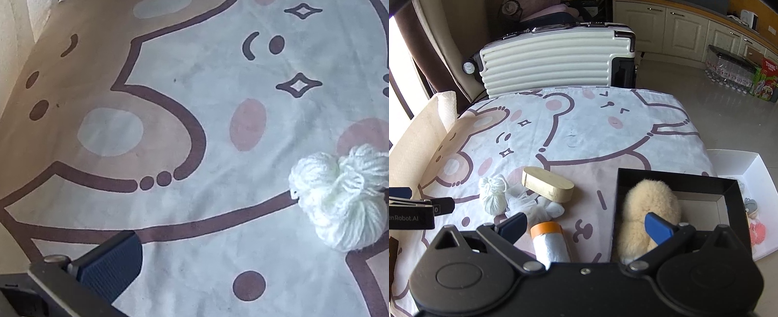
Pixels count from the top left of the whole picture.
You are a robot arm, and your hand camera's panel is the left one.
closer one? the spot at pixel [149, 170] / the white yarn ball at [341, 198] The white yarn ball at [341, 198]
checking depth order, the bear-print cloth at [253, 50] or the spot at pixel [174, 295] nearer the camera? The spot at pixel [174, 295]
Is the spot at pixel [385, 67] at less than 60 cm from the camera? Yes
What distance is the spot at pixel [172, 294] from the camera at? 25.9 cm
